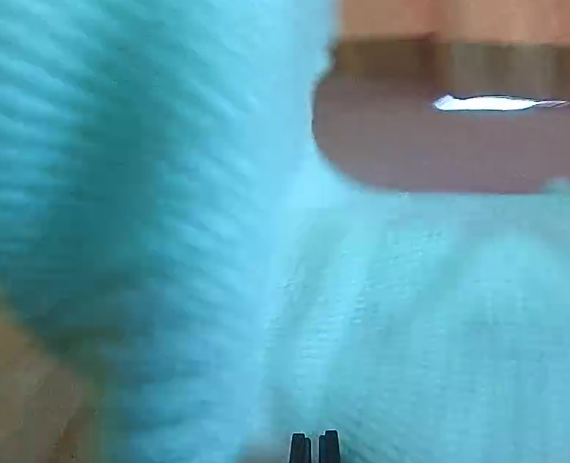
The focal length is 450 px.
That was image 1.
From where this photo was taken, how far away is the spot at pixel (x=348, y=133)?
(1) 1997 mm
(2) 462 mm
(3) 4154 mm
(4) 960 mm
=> (2) 462 mm
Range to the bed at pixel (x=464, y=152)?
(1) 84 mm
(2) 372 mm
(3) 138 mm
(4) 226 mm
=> (2) 372 mm
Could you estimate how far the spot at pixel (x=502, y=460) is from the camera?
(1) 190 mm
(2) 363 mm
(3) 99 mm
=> (3) 99 mm
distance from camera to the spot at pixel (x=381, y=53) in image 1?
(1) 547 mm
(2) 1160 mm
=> (1) 547 mm
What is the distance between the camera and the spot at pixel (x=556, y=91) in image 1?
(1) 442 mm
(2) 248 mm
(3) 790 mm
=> (1) 442 mm
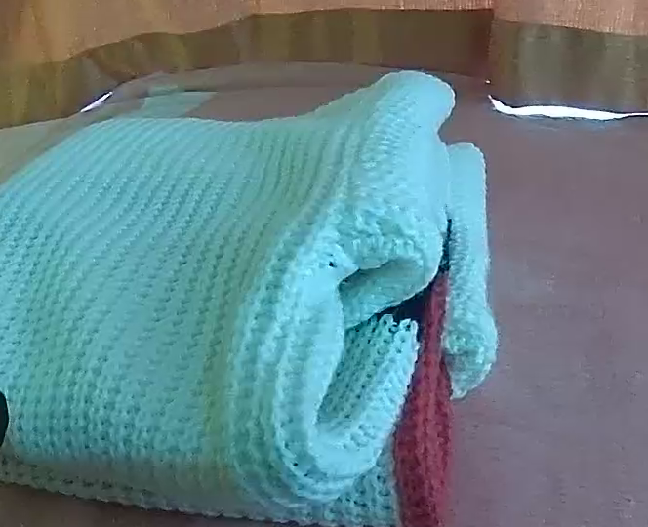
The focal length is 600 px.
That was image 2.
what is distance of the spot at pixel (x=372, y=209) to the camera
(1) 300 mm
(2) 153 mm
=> (2) 153 mm
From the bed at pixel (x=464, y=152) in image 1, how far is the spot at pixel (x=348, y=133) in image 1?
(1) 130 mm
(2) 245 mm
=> (1) 130 mm
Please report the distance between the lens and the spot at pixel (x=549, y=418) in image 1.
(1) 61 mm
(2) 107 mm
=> (2) 107 mm
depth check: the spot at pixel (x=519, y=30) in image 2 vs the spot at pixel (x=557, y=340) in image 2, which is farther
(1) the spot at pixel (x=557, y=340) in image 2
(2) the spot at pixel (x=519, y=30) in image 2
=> (2) the spot at pixel (x=519, y=30) in image 2
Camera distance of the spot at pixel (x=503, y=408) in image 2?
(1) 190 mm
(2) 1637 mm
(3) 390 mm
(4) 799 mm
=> (1) 190 mm
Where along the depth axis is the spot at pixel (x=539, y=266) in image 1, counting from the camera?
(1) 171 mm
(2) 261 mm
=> (1) 171 mm
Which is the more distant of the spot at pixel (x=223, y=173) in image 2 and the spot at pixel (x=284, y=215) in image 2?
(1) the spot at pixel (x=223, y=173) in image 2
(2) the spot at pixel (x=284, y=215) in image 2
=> (1) the spot at pixel (x=223, y=173) in image 2
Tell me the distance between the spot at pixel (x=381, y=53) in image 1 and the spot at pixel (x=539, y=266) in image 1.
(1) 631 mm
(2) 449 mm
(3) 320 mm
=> (2) 449 mm
